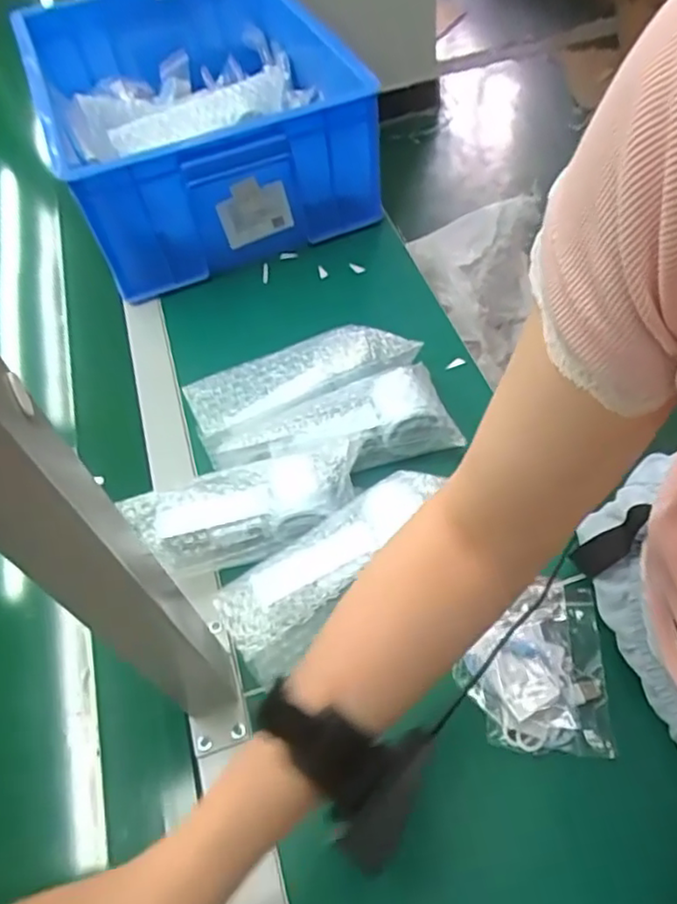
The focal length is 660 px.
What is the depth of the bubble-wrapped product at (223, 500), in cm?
52.9
